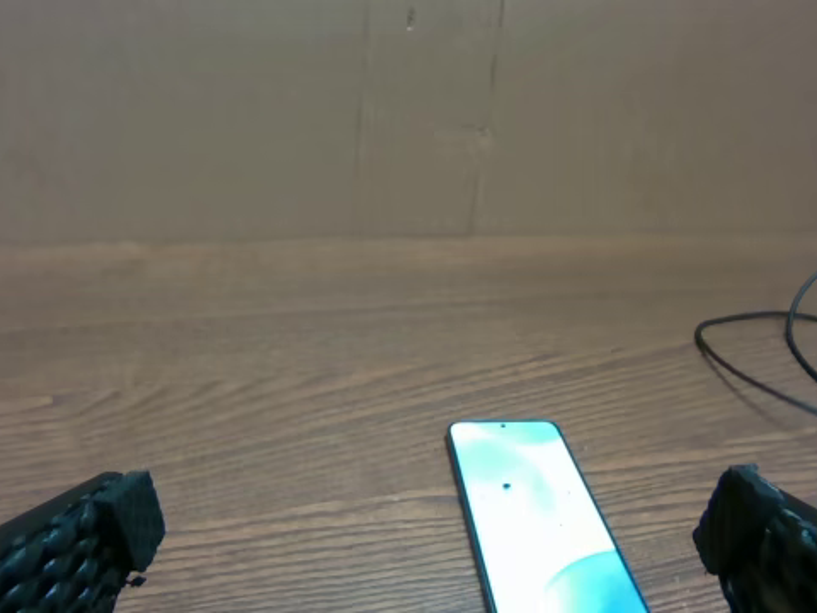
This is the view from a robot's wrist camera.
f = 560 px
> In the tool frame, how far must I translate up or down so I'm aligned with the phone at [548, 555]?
16.4 centimeters down
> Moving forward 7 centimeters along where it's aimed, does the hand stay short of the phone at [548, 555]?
yes
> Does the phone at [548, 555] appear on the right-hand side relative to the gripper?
yes
